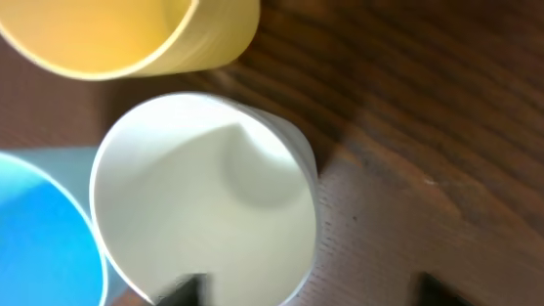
### For alignment with the yellow rounded plastic cup located at (x=96, y=39), how should the TCP move across and up or down in its own frame? No need to be exact. Say it as you would aloud.
left: seven centimetres, up: seven centimetres

### if the hand moves 10 centimetres straight ahead, does it still fall short of the yellow rounded plastic cup located at (x=96, y=39)
no

